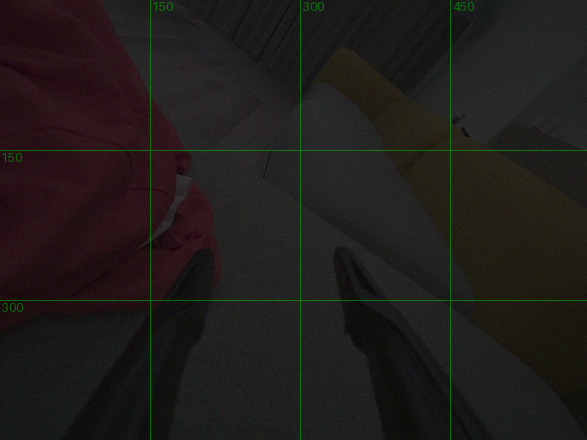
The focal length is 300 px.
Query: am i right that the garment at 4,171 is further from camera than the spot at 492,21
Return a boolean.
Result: False
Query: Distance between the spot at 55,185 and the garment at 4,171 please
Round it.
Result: 3 cm.
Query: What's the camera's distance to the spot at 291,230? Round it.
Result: 33 cm.
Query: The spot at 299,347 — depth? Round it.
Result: 21 cm.
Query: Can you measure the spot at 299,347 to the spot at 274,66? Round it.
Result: 366 cm.
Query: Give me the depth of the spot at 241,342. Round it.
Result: 19 cm.
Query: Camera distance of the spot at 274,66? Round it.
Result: 339 cm.
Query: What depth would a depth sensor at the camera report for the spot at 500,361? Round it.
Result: 44 cm.
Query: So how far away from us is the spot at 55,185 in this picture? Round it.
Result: 10 cm.
